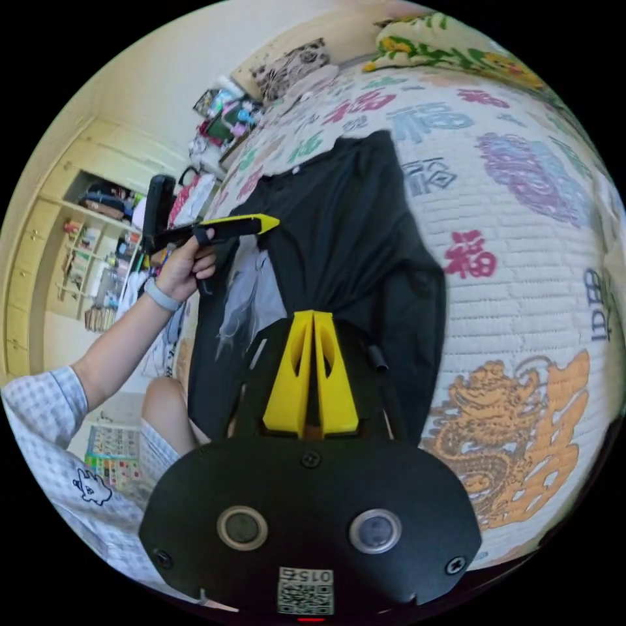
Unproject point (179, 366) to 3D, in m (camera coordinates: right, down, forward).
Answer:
(-0.444, 0.161, 0.497)

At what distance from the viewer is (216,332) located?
1.118ft

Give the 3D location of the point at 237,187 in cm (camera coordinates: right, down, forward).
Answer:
(-28.7, -48.5, 55.0)

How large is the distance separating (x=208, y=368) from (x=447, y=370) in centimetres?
39.7

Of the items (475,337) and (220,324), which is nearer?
(475,337)

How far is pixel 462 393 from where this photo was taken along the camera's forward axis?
0.342 feet

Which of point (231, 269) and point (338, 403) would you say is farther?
point (231, 269)

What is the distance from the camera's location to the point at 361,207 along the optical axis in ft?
0.609

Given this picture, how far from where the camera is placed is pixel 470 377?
10.3 cm

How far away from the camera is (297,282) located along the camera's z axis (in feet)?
0.725

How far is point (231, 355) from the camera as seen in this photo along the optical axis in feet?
0.957

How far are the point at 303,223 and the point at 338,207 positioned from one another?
57 millimetres

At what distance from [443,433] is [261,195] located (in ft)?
1.615

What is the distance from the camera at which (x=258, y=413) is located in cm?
6.1

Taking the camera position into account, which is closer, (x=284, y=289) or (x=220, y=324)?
(x=284, y=289)

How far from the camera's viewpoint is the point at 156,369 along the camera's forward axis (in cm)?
50.0

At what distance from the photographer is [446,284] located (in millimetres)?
128

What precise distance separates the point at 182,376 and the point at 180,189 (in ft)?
6.080

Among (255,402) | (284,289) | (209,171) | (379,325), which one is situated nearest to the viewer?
(255,402)

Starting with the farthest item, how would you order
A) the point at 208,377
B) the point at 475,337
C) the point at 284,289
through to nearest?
the point at 208,377, the point at 284,289, the point at 475,337

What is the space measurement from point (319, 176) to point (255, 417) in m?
0.327

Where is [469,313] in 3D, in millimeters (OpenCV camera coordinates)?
(121, -3, 112)

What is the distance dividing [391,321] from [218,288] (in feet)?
1.201
